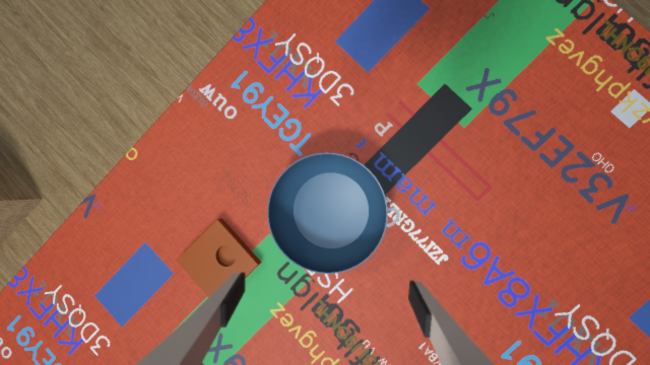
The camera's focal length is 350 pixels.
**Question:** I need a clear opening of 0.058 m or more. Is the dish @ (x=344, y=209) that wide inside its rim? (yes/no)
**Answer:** yes

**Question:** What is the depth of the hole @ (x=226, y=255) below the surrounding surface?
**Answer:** 0.007 m

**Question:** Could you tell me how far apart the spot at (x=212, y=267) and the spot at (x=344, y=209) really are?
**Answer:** 0.153 m

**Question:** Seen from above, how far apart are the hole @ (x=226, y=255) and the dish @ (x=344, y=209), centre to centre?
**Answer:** 0.120 m

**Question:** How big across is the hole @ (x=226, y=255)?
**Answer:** 0.023 m

